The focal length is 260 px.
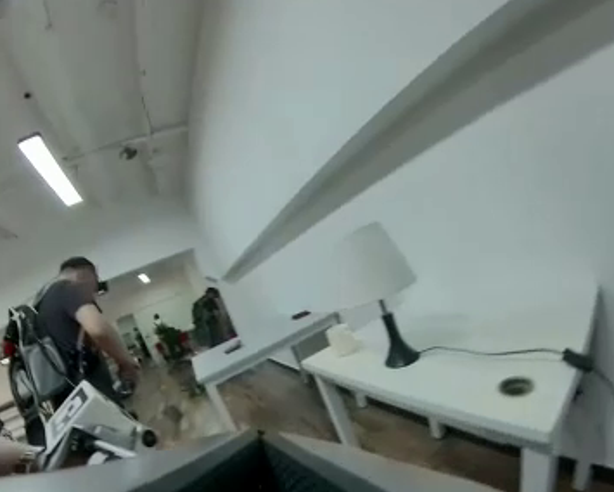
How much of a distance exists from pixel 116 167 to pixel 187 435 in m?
3.211

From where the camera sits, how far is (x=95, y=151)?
225.5 centimetres

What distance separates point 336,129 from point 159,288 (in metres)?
4.216

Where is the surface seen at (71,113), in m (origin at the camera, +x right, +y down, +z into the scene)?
(-2.024, -1.340, 1.757)

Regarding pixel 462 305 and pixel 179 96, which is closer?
pixel 462 305

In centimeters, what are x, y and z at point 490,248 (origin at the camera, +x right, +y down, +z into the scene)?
(60.5, -1.4, 80.7)

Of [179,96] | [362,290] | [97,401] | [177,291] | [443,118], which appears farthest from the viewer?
[177,291]

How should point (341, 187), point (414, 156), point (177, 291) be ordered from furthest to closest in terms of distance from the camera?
point (177, 291) > point (341, 187) > point (414, 156)

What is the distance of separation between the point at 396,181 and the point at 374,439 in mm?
1359

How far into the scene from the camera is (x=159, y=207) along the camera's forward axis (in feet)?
11.981

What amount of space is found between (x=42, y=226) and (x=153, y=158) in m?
2.115

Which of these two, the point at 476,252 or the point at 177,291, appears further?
the point at 177,291

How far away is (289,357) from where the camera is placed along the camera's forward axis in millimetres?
2646

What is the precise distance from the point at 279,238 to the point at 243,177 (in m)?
0.533

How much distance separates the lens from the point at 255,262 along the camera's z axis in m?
2.629

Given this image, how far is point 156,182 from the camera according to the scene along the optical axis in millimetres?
3327

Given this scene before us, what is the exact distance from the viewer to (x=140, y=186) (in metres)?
3.324

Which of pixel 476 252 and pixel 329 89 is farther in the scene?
pixel 329 89

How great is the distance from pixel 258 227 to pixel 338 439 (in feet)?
5.134

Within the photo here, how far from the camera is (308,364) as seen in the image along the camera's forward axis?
0.857 metres

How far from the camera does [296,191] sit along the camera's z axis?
1.410 metres

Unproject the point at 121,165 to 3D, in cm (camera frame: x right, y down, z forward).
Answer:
(-218.6, -108.8, 273.0)

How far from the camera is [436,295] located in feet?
3.391
